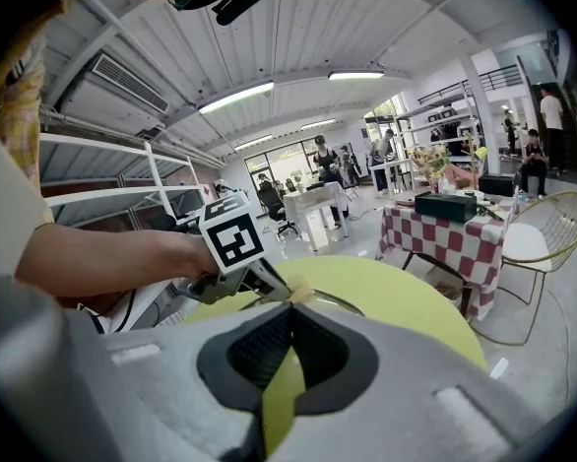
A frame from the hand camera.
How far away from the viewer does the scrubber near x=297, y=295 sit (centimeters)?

25.9cm

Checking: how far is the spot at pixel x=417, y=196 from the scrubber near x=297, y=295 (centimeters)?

69.4cm

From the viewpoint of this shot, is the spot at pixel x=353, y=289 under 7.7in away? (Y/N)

N

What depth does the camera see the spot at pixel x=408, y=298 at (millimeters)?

204mm

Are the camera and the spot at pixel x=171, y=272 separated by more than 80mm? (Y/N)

Y

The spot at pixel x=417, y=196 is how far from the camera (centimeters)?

54.4cm

